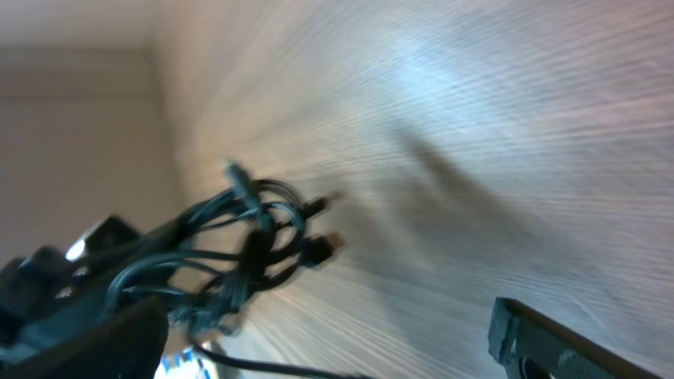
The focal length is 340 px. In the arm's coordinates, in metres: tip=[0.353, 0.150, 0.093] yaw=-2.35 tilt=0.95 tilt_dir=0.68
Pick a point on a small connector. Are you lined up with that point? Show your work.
Small connector: at (321, 246)
Where the gripper would land, going straight down: (523, 221)
Gap right in the picture ≈ -0.064 m
Gap up in the picture ≈ -0.022 m
Picture right, in the arm's axes = (cos(yaw), sin(yaw)) = (cos(-2.35), sin(-2.35)) = (-0.703, -0.711)
Picture up, in the arm's axes = (-sin(yaw), cos(yaw)) = (0.711, -0.703)
Move = gap right × picture right + gap up × picture up = -0.064 × (-0.703, -0.711) + (-0.022) × (0.711, -0.703) = (0.029, 0.061) m
Goal = tip + move = (0.353, 0.150) + (0.029, 0.061) = (0.382, 0.211) m
Distance to move = √(0.029² + 0.061²) = 0.068 m
Lined up (within 0.02 m)? 0.068 ≥ 0.02, so no
